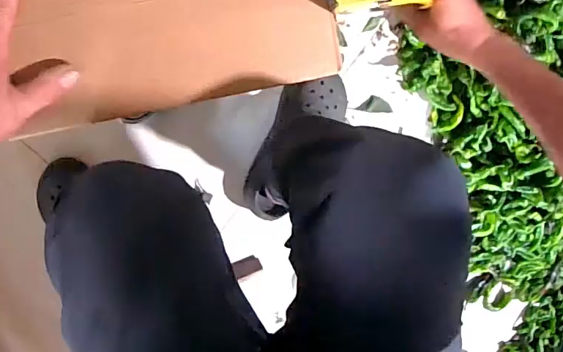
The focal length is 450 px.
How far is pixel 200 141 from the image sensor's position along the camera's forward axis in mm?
723

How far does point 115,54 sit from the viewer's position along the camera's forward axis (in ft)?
1.025

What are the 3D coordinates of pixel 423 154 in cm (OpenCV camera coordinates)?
(9.4, -1.3, 28.7)

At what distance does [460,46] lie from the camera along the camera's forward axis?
1.368 feet

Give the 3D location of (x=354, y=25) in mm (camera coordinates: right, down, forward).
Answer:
(128, -257, 738)

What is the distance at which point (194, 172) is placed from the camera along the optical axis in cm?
72.1

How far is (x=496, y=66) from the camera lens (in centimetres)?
40.4

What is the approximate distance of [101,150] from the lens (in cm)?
67.1

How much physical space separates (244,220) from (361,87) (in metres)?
0.308

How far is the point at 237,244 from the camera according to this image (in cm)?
78.1

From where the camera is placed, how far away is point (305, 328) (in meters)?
0.337

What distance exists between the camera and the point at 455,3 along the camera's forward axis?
1.320 feet

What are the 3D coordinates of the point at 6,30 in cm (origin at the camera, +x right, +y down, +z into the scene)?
(-20.4, -9.8, 27.2)

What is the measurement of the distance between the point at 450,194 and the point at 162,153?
514 millimetres

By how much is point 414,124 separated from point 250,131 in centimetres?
31.0
